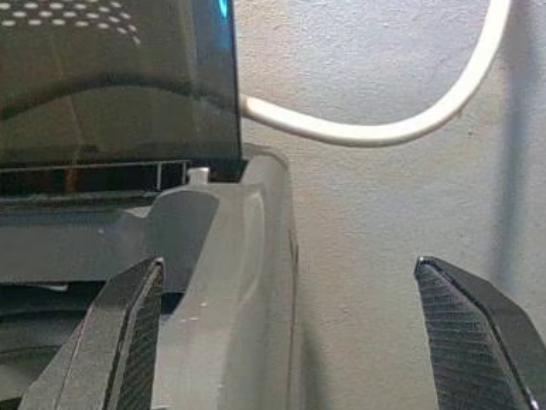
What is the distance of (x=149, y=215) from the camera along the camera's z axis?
432mm

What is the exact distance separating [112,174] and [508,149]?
1.370 ft

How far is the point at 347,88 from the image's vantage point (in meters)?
0.618

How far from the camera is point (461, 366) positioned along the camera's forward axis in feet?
0.309

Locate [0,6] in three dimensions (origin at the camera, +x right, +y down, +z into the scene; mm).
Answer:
(-220, -161, 444)

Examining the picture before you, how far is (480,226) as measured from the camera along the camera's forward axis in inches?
25.45

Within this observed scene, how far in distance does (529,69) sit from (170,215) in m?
0.411

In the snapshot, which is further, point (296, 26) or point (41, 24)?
point (296, 26)

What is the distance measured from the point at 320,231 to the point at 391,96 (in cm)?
16.7

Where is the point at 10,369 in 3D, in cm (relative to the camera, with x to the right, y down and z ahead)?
(-26.1, 16.4, 55.0)

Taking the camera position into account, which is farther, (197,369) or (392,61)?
(392,61)

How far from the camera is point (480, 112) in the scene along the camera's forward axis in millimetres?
620

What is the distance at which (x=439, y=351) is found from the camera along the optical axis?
0.106 metres

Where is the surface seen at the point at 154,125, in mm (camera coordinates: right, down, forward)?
(-96, -65, 457)

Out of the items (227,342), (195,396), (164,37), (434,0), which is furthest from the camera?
(434,0)

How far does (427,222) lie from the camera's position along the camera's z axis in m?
0.647

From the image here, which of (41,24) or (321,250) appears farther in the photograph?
(321,250)

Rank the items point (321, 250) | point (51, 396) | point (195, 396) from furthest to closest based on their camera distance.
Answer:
point (321, 250), point (195, 396), point (51, 396)

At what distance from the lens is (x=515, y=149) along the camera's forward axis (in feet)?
2.048

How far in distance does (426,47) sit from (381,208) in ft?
0.581

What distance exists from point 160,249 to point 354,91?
0.970 ft

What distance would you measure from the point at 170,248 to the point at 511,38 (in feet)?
1.363

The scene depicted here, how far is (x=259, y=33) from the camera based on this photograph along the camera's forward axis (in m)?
0.608
